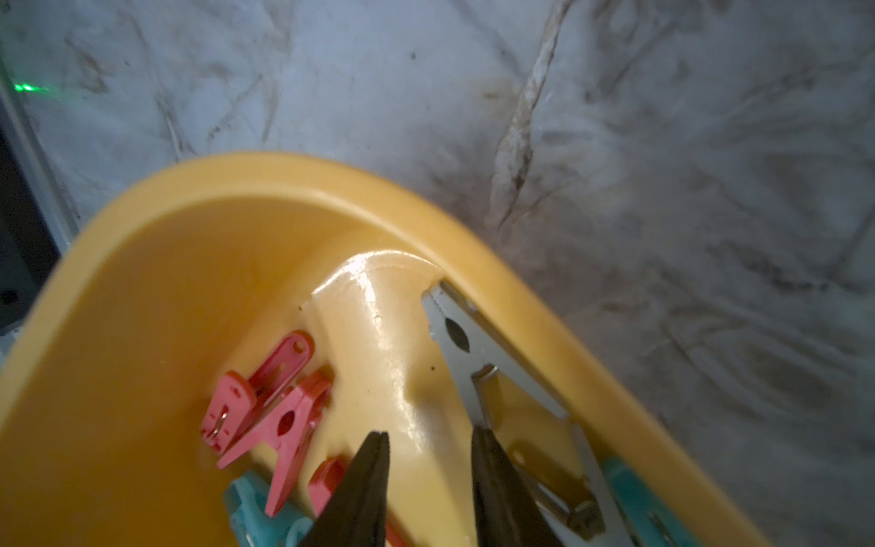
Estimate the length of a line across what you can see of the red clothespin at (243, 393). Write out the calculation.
Actual span ≈ 5.3 cm
Edge pixels: (204, 439), (298, 331)
Span in the image = √((298 − 204)² + (439 − 331)²) = 143 px
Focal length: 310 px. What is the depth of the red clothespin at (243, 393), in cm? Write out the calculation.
Depth = focal length × actual span / span in the image = 310 × 5.3 / 143 = 11.5 cm
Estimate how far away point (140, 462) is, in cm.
10.1
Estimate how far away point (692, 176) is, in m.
0.089
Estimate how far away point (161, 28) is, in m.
0.110
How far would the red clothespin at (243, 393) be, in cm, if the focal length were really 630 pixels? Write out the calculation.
Depth = focal length × actual span / span in the image = 630 × 5.3 / 143 = 23.3 cm
